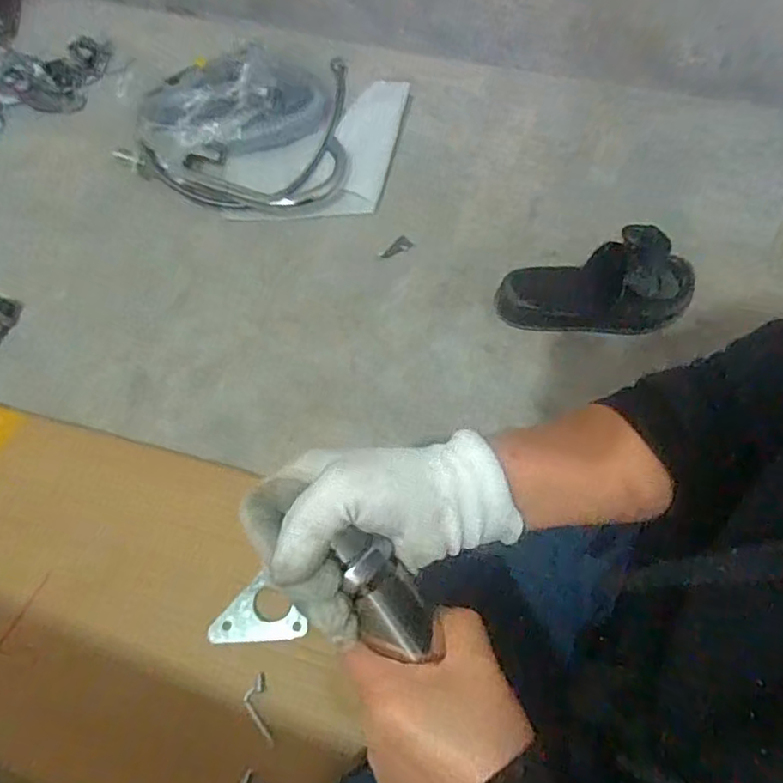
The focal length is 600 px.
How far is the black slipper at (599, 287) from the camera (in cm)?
74.4
